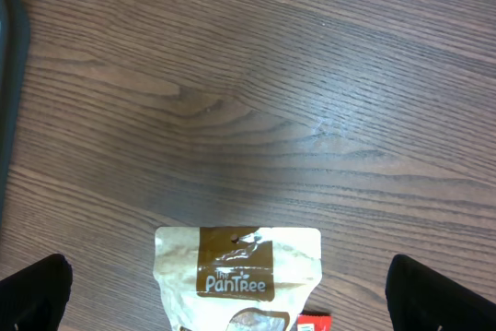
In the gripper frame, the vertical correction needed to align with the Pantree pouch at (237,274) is thirteen centimetres down.
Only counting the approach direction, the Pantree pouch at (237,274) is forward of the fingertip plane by thirteen centimetres.
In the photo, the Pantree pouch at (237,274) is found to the right of the gripper.
